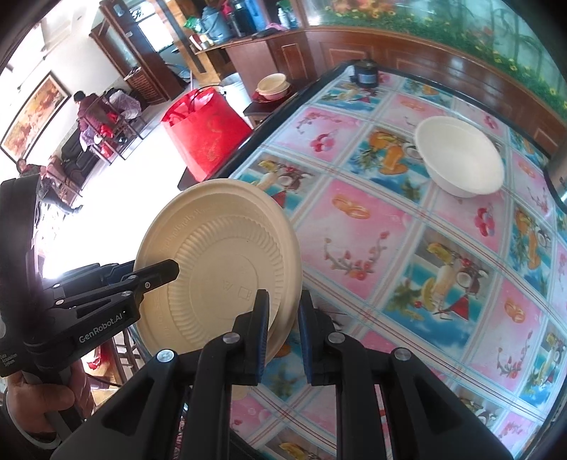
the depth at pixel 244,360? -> 71 millimetres
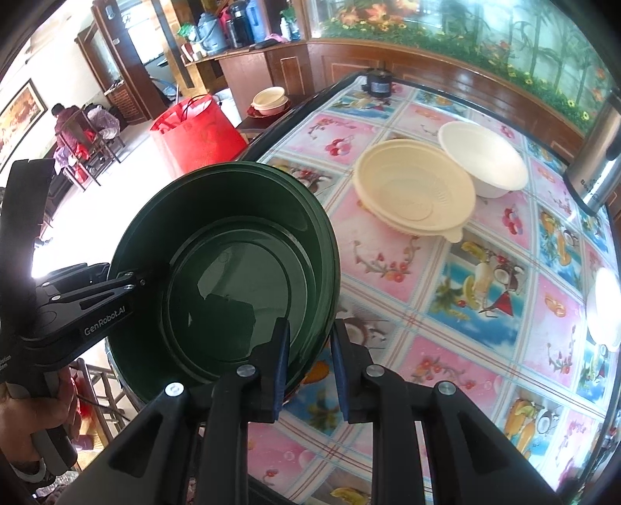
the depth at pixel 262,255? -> 185 millimetres
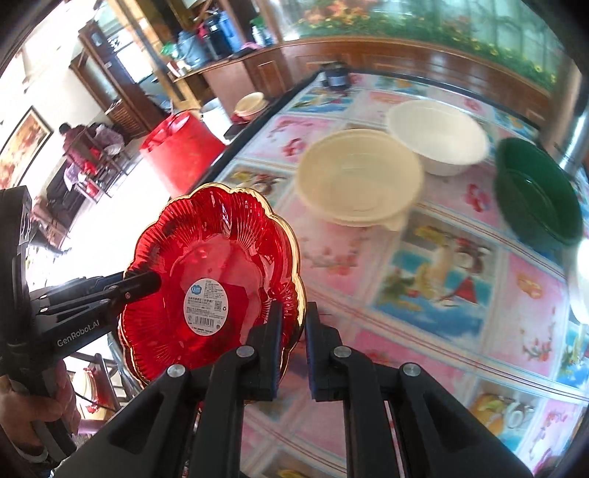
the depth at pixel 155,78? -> 2811 millimetres
